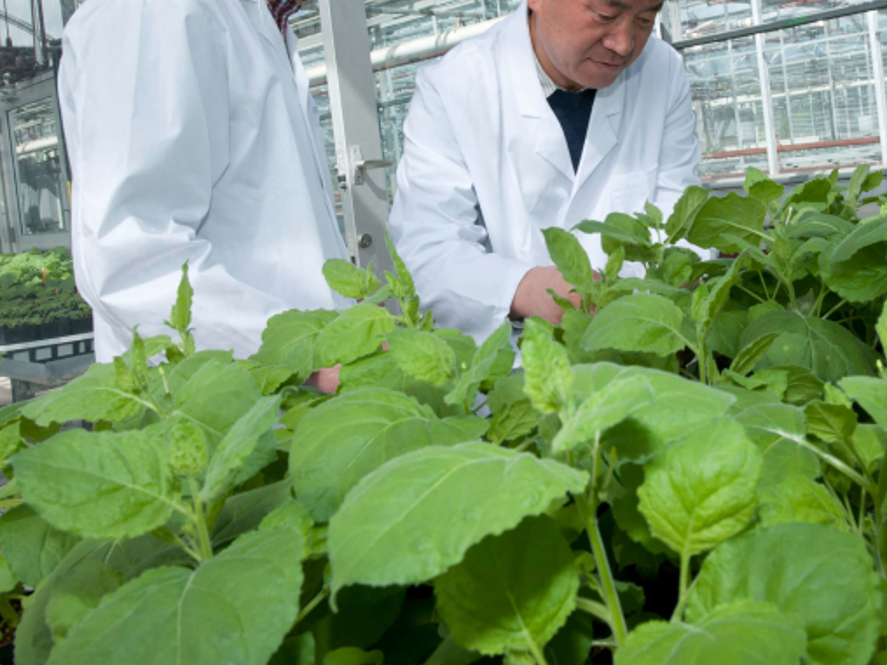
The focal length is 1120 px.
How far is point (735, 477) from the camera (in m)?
0.652
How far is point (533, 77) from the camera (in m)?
1.829
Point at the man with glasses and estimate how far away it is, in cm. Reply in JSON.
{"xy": [222, 93], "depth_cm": 155.7}
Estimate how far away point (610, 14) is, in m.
1.603
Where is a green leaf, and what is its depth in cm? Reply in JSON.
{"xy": [437, 510], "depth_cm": 61.8}
